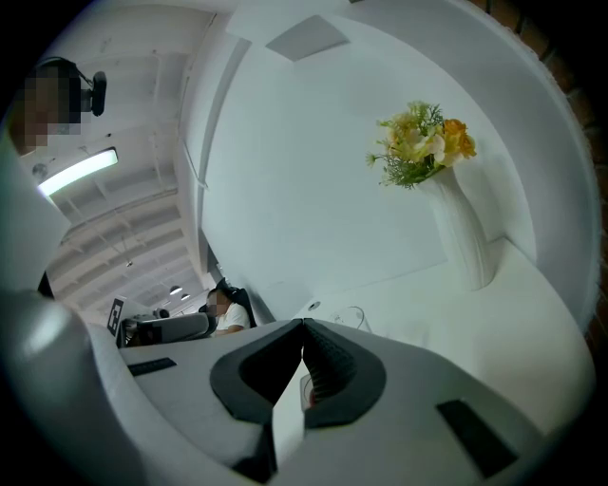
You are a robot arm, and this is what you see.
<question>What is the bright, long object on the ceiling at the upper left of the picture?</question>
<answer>A ceiling light.</answer>
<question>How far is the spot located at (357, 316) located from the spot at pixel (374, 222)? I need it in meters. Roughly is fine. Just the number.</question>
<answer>0.30</answer>
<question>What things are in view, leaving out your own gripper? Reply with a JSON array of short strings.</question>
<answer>["white vase", "yellow and orange flowers", "white table", "white wall", "ceiling light", "person wearing a head-mounted device", "seated person in the background", "clear rounded object on the table"]</answer>
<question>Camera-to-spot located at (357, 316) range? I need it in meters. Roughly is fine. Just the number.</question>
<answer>0.22</answer>
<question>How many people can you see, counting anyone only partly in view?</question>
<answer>I can see two people.</answer>
